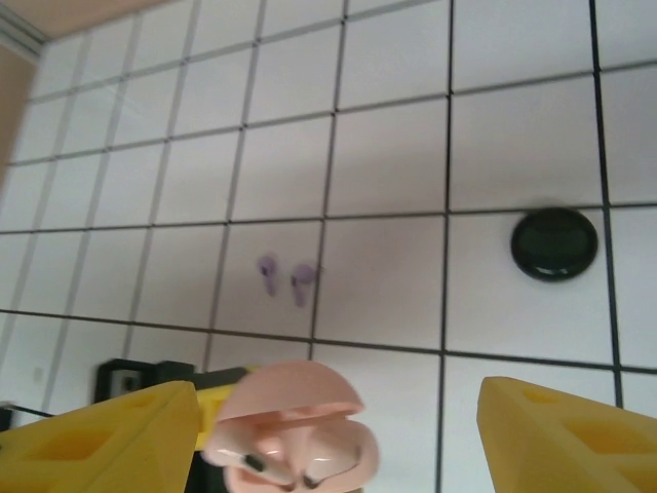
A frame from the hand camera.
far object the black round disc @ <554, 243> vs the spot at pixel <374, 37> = the spot at pixel <374, 37>
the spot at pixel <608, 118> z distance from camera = 27.1cm
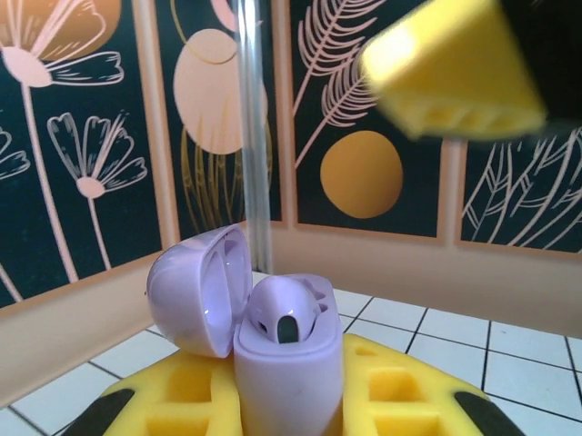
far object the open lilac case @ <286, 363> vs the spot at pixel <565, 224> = the spot at pixel <565, 224>
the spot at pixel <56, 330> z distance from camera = 51.5cm
